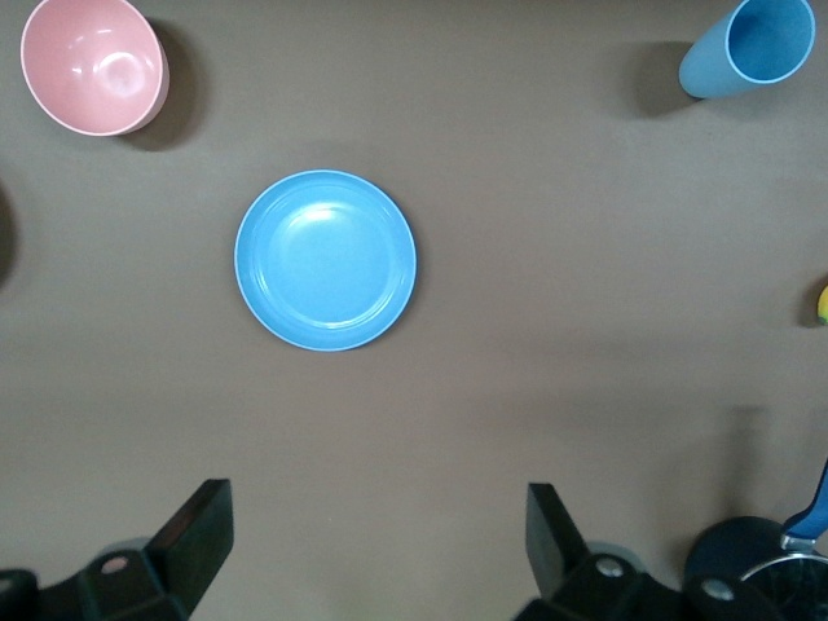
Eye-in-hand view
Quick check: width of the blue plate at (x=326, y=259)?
20.1 cm
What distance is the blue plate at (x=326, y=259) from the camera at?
56.5 cm
